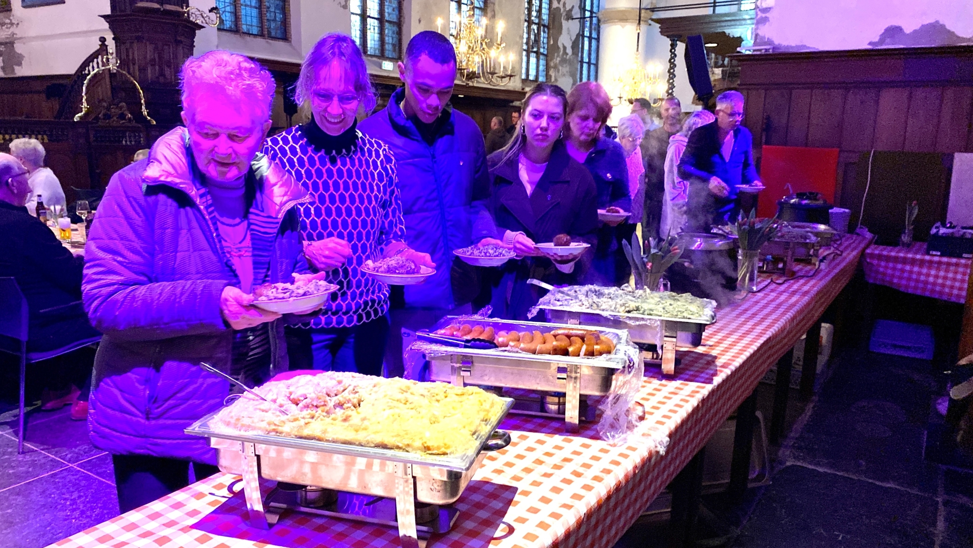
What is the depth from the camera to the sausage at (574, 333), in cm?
181.5
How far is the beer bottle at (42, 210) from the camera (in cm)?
495.7
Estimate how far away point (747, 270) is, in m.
3.314
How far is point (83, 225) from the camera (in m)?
5.000
